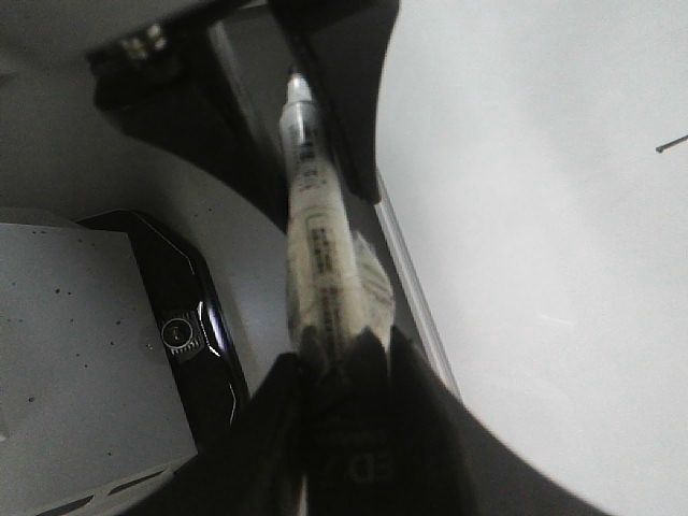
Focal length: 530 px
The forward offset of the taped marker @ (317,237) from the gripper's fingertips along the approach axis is 1.0 inches.
